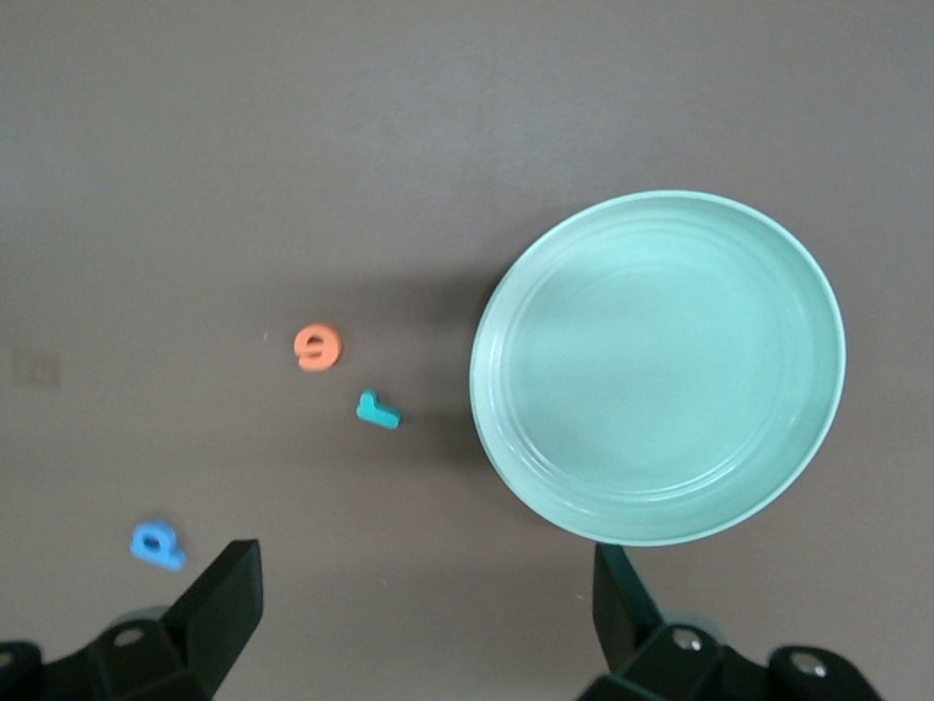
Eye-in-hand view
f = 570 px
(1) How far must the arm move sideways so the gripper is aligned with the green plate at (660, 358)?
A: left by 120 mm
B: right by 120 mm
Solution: B: right by 120 mm
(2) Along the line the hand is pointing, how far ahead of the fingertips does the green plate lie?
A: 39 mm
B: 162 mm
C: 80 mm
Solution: B: 162 mm
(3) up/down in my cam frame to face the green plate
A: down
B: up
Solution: B: up
